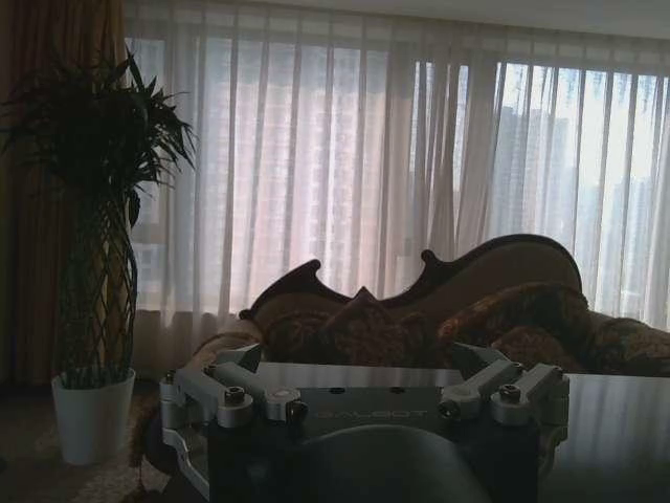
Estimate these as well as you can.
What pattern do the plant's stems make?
The stems are woven together into a crisscross lattice.

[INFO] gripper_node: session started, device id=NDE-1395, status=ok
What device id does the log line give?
NDE-1395

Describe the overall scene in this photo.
This is a dim room with a large window covered by sheer curtains, and tall buildings can be seen through them. An ornate sofa with a curved wooden back sits in front of the window, with a potted plant off to the left. A dark, shiny surface and part of a robot gripper are in the foreground.

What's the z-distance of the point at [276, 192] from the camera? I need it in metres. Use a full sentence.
The point at [276, 192] appears at a camera distance of 2.55 m.

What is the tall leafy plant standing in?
The plant is standing in a white pot.

